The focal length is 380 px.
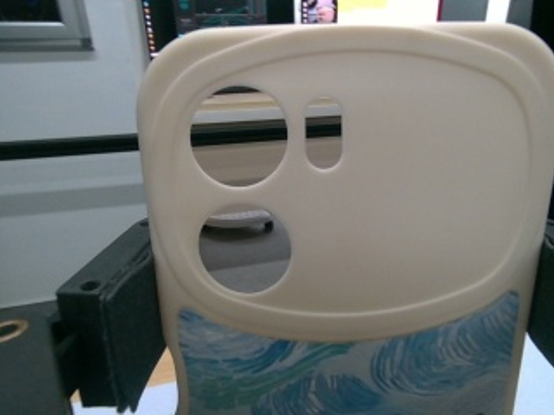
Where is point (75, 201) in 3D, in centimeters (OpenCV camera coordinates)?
(-67.0, -2.0, 129.5)

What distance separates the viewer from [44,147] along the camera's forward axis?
944 millimetres

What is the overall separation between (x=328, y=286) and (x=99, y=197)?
1378 millimetres

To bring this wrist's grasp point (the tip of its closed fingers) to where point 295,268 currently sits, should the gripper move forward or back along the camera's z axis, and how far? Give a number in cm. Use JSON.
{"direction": "back", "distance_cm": 3.8}

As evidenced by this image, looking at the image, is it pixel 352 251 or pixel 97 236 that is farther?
pixel 97 236

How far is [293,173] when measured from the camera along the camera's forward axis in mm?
69

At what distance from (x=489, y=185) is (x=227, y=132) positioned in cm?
98.8

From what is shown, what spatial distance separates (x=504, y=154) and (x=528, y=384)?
1.265ft

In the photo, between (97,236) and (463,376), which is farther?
(97,236)

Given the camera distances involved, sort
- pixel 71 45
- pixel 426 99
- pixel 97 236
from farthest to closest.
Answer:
pixel 97 236 > pixel 71 45 > pixel 426 99

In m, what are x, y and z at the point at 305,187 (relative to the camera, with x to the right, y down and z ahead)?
(0.005, -0.004, 0.070)

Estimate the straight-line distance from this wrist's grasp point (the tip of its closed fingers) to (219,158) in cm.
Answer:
129.5

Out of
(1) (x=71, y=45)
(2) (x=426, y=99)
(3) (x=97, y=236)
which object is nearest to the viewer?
(2) (x=426, y=99)

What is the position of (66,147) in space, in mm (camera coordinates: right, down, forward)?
(-515, -147, 953)

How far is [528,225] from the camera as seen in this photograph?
70 millimetres

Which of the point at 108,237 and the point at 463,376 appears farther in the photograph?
the point at 108,237

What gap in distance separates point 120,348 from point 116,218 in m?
1.381

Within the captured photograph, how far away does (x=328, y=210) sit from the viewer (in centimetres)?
7.0

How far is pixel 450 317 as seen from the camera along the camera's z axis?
0.073m

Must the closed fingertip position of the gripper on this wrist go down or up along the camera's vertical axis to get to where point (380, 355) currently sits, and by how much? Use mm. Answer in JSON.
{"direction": "down", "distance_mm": 24}

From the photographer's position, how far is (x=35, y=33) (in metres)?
1.096

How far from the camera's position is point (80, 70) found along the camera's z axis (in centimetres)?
114.5

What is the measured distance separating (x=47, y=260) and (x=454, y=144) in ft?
5.013

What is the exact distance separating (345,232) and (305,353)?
26 millimetres

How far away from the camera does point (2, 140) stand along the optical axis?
1162 mm

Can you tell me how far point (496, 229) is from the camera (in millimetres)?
70

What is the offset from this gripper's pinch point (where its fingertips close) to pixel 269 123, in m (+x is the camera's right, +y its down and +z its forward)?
(-0.039, -0.251, 0.984)
